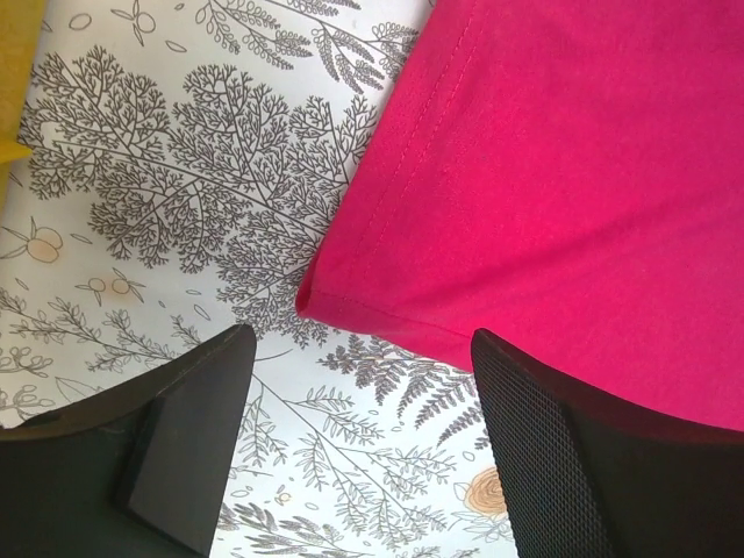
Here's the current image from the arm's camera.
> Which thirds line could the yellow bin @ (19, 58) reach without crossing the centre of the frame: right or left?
Left
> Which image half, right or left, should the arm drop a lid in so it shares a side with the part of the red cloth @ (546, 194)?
Right
